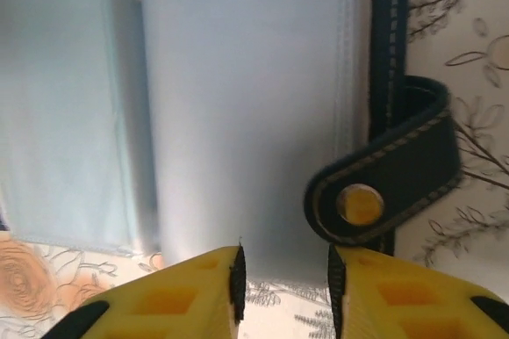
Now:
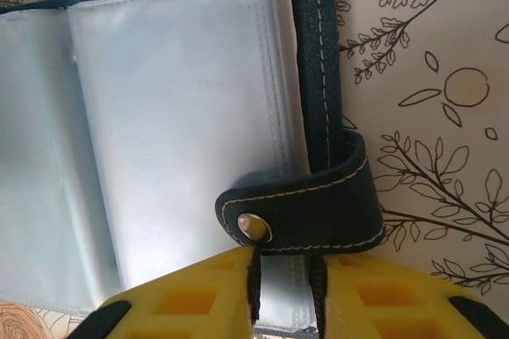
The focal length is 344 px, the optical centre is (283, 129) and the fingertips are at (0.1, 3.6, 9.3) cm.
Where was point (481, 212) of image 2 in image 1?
[505, 165]
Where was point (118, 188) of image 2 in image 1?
[167, 126]
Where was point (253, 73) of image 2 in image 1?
[326, 19]
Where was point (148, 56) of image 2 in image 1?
out of view
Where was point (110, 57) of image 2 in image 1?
out of view
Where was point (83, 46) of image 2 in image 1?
out of view
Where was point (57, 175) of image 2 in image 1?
[112, 109]
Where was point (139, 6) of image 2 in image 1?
out of view
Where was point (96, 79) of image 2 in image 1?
[161, 15]
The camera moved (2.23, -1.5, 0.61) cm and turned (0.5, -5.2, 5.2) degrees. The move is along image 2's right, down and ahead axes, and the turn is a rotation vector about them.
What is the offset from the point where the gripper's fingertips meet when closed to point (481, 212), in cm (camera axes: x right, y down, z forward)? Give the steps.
Match in image 1: (505, 165)
Lens distortion: small
With the camera's turn undone = (505, 165) rotated by (-0.5, 5.2, -5.2) degrees = (555, 147)
Disparity in x = 555 - 481 = 74 px
Pixels from centre = 555 - 283 = 272 px
Depth = (focal length * move right - pixels from centre * move ahead) / disparity = (344 * 2.23 - 272 * 0.61) / 74 = (767.12 - 165.92) / 74 = 601.2 / 74 = 8.1 cm
Right of the camera = (x - centre x) * depth / focal length = (481 - 283) * 8.1 / 344 = 4.7 cm
Down from the camera = (y - centre y) * depth / focal length = (212 - 129) * 8.1 / 344 = 2.0 cm
From the fingertips = (right, down, depth) - fingertips = (4.7, 2.0, 8.1) - (0.1, 3.6, 9.3) = (4.6, -1.6, -1.2) cm
If I closed now, would that point be between the fingertips? no
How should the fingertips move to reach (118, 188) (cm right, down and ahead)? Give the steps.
Match in image 1: (167, 126)
Lens distortion: small
With the camera's turn undone = (167, 126) rotated by (-0.5, 5.2, -5.2) degrees = (201, 138)
Disparity in x = 201 - 118 = 83 px
Pixels from centre = 201 - 283 = -82 px
Depth = (focal length * move right - pixels from centre * move ahead) / disparity = (344 * 2.23 - (-82) * 0.61) / 83 = (767.12 - (-50.02)) / 83 = 817.14 / 83 = 9.8 cm
Right of the camera = (x - centre x) * depth / focal length = (118 - 283) * 9.8 / 344 = -4.7 cm
Down from the camera = (y - centre y) * depth / focal length = (188 - 129) * 9.8 / 344 = 1.7 cm
From the fingertips = (right, down, depth) - fingertips = (-4.7, 1.7, 9.8) - (0.1, 3.6, 9.3) = (-4.8, -1.9, 0.5) cm
If I closed now, would that point be between the fingertips? maybe
